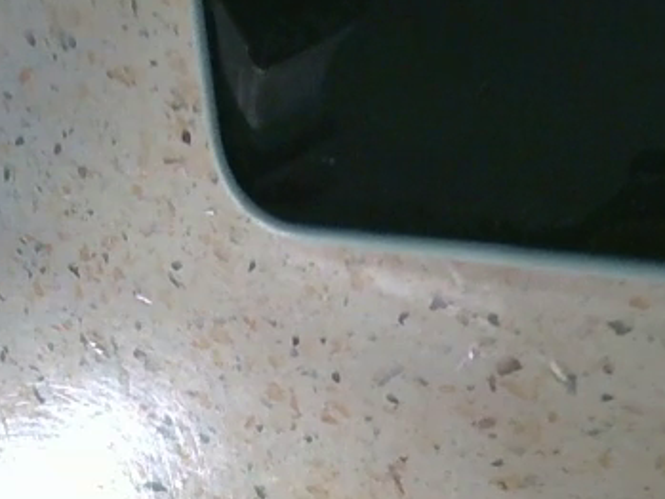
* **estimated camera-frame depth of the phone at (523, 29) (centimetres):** 8.4
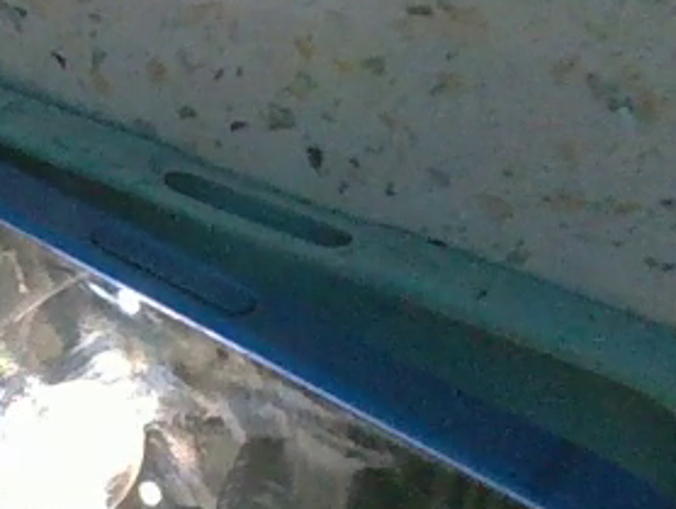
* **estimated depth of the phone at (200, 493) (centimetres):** 9.2
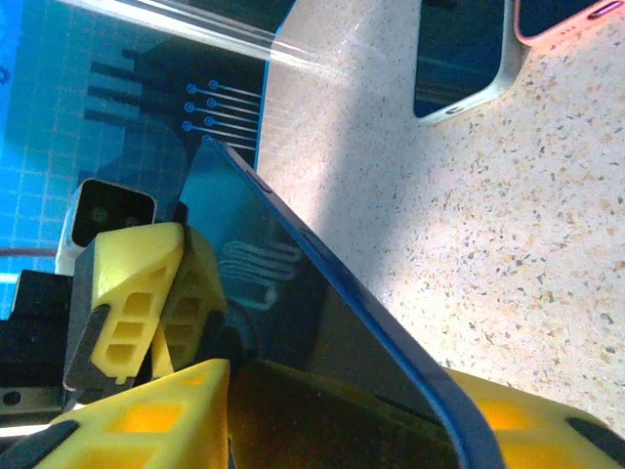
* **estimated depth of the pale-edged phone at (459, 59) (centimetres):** 20.8
